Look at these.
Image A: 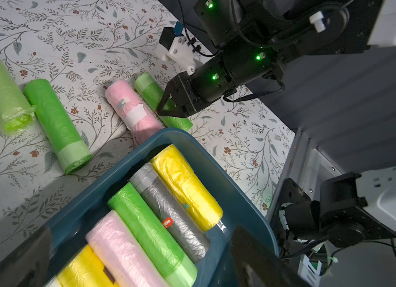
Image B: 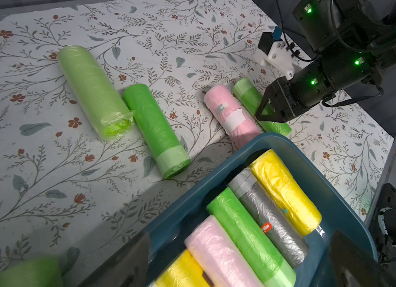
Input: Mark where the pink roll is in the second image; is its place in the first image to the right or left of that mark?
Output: Left
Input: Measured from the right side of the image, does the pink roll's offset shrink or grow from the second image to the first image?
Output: Grow
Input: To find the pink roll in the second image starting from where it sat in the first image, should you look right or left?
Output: Right
